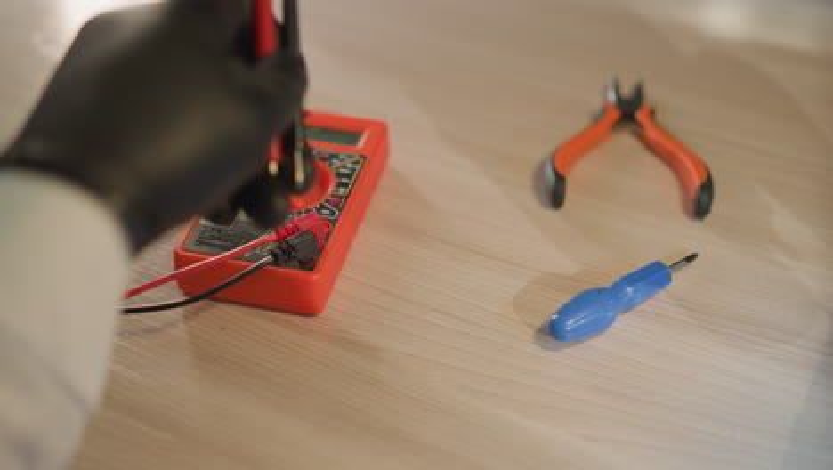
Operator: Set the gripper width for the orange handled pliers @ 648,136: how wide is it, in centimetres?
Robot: 7.8 centimetres
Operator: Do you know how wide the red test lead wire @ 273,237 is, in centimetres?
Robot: 0.3 centimetres
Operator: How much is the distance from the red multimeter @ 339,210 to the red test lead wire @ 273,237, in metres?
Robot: 0.040 metres
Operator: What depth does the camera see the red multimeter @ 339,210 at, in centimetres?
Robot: 53.9 centimetres
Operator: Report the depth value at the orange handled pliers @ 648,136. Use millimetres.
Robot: 608 millimetres
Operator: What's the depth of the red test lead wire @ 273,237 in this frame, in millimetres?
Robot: 514 millimetres
